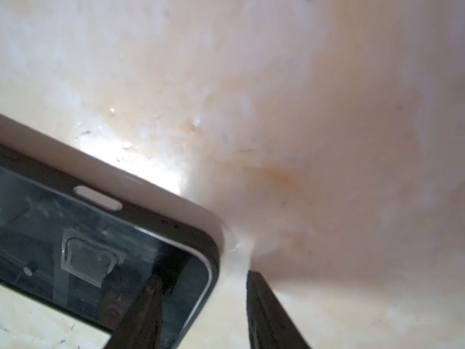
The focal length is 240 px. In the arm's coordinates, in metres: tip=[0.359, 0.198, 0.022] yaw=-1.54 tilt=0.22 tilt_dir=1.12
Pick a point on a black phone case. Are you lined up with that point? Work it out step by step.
Black phone case: pixel (7, 157)
Where the gripper would land: (202, 288)
Gap right in the picture ≈ -0.078 m
Gap up in the picture ≈ 0.048 m
Picture right, in the arm's axes = (cos(yaw), sin(yaw)) = (cos(-1.54), sin(-1.54)) = (0.031, -1.000)
Picture up, in the arm's axes = (-sin(yaw), cos(yaw)) = (1.000, 0.031)
Move = gap right × picture right + gap up × picture up = -0.078 × (0.031, -1.000) + 0.048 × (1.000, 0.031) = (0.046, 0.079) m
Goal = tip + move = (0.359, 0.198) + (0.046, 0.079) = (0.405, 0.277) m
Length of the move = √(0.046² + 0.079²) = 0.091 m
Lined up (within 0.02 m)? 0.091 ≥ 0.02, so no
